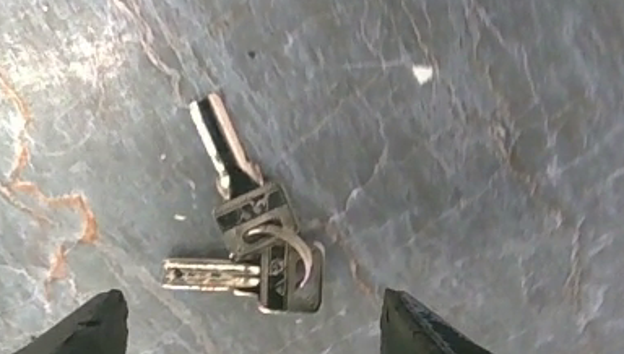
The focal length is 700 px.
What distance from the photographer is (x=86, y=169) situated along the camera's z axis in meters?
0.164

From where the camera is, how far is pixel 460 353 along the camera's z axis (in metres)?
0.105

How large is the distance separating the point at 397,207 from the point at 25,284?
98 mm

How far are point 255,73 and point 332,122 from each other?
2.1cm

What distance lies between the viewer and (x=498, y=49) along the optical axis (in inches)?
6.16

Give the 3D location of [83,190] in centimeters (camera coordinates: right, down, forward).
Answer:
(-5.5, 0.3, 16.6)

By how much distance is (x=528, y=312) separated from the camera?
18.8 centimetres

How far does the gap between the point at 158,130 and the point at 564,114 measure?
0.092 metres

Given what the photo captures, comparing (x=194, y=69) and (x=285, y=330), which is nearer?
(x=194, y=69)

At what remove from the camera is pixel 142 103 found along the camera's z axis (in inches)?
6.20

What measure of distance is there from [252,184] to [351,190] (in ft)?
0.078

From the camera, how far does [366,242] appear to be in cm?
17.7

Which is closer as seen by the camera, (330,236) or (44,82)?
(44,82)

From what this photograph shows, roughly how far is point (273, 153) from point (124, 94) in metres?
0.037

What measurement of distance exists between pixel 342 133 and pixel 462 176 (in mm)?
31

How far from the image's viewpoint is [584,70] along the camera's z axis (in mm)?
160

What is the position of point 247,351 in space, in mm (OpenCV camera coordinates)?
(-18, 48, 190)

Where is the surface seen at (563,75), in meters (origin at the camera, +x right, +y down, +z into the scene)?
(0.055, -0.022, 0.160)

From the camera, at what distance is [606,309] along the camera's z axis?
0.621 feet

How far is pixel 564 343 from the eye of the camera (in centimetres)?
19.4
